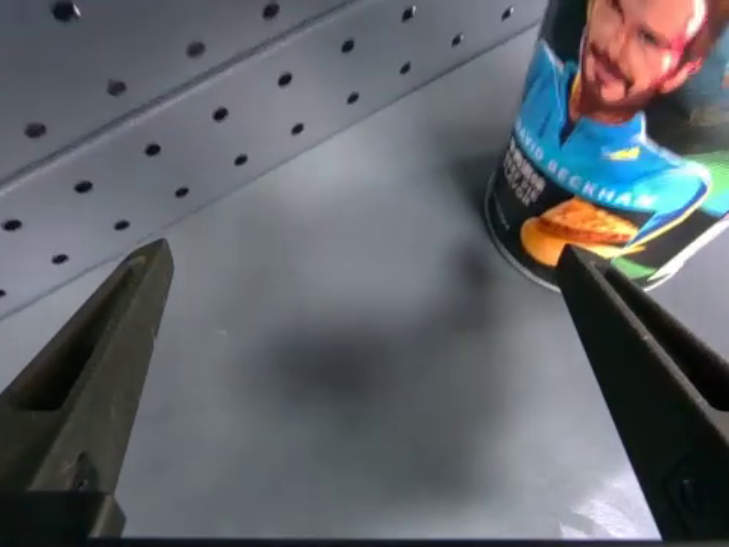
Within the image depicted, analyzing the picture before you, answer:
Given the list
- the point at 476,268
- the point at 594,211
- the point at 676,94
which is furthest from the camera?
the point at 476,268

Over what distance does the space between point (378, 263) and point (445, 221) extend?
3.1cm

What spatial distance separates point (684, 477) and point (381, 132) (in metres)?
0.169

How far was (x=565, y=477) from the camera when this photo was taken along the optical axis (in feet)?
0.514

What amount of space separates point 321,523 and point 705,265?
15.7 centimetres

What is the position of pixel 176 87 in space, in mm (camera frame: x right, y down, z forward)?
(-62, -61, 162)

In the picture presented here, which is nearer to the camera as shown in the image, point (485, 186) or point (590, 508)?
point (590, 508)

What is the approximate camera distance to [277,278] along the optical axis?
194mm

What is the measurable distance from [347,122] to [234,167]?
52mm

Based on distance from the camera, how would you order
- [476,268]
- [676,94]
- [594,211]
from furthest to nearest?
[476,268] → [594,211] → [676,94]

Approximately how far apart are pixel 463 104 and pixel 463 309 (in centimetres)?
9.4

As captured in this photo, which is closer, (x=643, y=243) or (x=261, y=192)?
(x=643, y=243)

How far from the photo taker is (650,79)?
10.0cm

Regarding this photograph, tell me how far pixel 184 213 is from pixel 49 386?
132 mm

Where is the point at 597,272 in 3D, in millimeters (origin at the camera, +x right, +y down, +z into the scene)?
(54, 0, 119)

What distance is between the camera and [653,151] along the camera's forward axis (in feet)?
0.368

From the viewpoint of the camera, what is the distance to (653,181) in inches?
4.68

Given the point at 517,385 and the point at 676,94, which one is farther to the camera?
the point at 517,385

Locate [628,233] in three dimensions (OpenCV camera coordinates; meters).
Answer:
(0.070, -0.011, 0.138)

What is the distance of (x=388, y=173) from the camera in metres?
0.211

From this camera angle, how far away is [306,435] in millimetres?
167

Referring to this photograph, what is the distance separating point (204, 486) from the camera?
162 millimetres

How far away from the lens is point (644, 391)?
97mm
